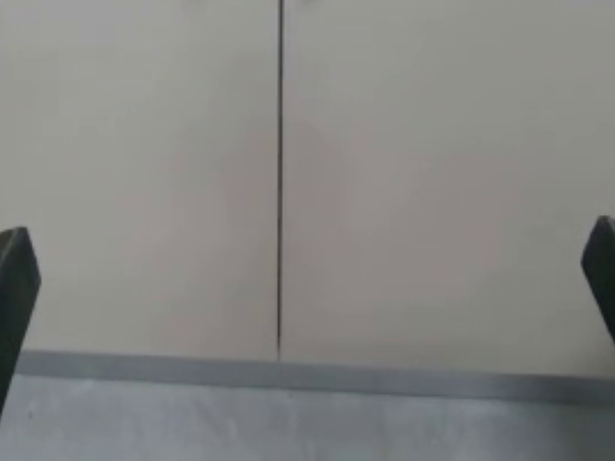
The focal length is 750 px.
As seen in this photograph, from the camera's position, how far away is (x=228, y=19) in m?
0.559

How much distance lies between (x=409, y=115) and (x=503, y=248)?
17.0 cm

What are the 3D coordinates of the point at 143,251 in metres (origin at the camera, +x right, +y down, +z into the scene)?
(-0.159, 0.020, 0.706)

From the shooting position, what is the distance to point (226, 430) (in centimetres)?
84.9

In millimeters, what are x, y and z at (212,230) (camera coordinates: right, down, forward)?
(-90, 0, 689)

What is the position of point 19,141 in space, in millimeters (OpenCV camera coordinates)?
(-248, -77, 627)

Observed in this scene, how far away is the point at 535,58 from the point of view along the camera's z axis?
57.7cm

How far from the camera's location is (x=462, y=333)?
30.39 inches

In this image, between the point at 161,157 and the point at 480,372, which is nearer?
the point at 161,157

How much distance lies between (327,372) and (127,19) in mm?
476

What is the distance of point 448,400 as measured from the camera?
893 mm

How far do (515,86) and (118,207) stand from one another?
352 millimetres

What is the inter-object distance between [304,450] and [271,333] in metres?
0.157

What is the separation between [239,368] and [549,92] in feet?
1.513

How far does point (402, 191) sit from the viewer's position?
658 millimetres

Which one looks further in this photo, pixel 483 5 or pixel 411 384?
pixel 411 384

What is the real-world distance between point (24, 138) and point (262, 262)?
24.2 centimetres

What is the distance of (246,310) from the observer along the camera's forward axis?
0.755 meters

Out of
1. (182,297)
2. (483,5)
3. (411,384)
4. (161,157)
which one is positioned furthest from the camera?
(411,384)

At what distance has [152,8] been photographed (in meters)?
0.554

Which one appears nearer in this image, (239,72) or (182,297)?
(239,72)

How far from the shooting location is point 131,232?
2.269ft

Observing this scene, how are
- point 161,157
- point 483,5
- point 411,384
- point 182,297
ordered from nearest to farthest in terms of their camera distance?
1. point 483,5
2. point 161,157
3. point 182,297
4. point 411,384
